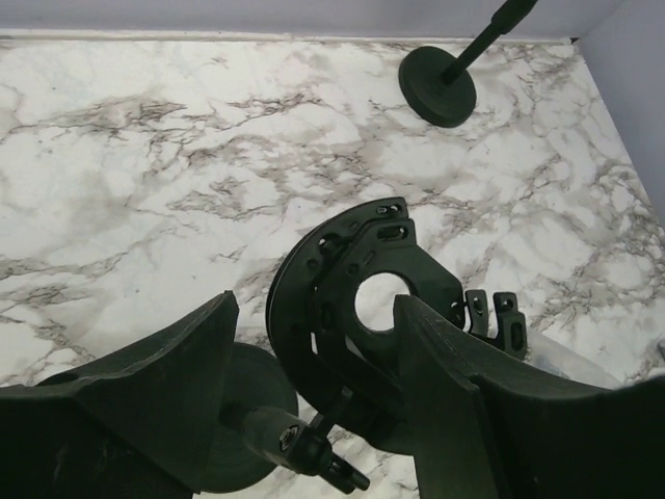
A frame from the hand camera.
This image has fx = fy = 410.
Prompt: What's the distance from my viewpoint to the point at column 423, row 312? A rough figure will do. Say it as you would aloud.
Response: one hundred twenty-two millimetres

Prompt: How far from the camera would you say the point at column 167, row 304 is? A rough figure will do. Say it as you would aloud.
Response: three hundred twenty-five millimetres

Prompt: For this image, determine the depth of the point at column 603, row 337. A rough figure will do. Say it as you would aloud.
Response: five hundred seventeen millimetres

Prompt: Who is nearer to the camera, the point at column 46, row 217 or the point at column 493, row 441?
Response: the point at column 493, row 441

Prompt: Depth ordering question: the point at column 276, row 336 in front of the point at column 108, row 161 relative to the camera?
Response: yes

